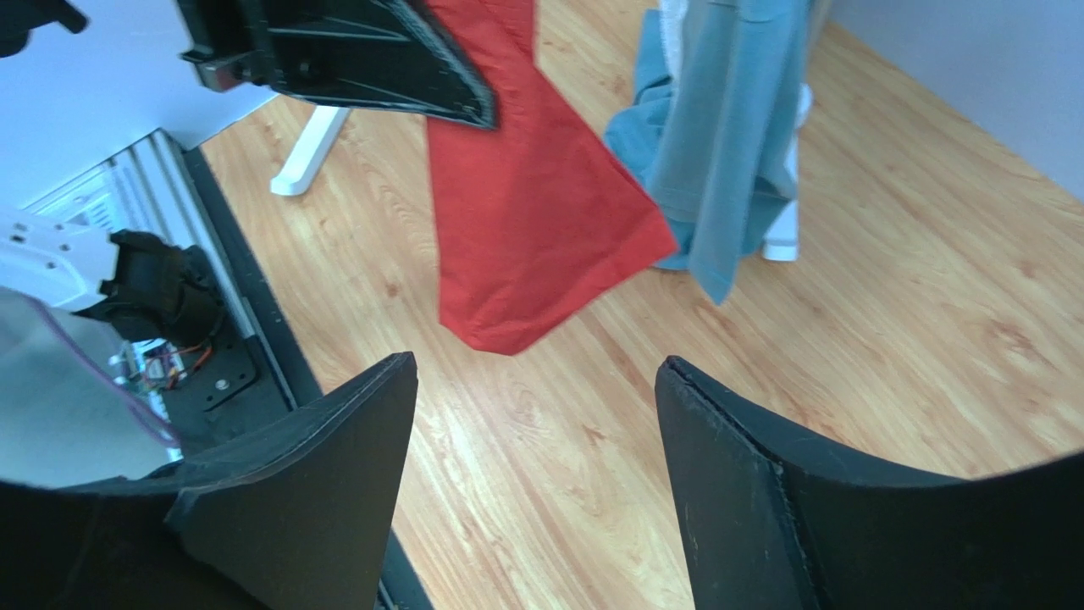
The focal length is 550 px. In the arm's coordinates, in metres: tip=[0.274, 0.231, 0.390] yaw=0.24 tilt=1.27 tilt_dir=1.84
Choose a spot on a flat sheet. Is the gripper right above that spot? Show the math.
Flat sheet: at (534, 216)
Where the gripper would land: (587, 478)
Gap right in the picture ≈ -0.003 m
Gap up in the picture ≈ 0.064 m
Picture right, in the arm's axes = (cos(yaw), sin(yaw)) = (cos(0.24), sin(0.24)) = (0.971, 0.238)
Picture up, in the arm's axes = (-sin(yaw), cos(yaw)) = (-0.238, 0.971)
Move = gap right × picture right + gap up × picture up = -0.003 × (0.971, 0.238) + 0.064 × (-0.238, 0.971) = (-0.018, 0.061) m
Goal = tip + move = (0.274, 0.231) + (-0.018, 0.061) = (0.256, 0.292) m
Length of the move = √((-0.018)² + 0.061²) = 0.064 m
Lined up (within 0.02 m)? 0.064 ≥ 0.02, so no
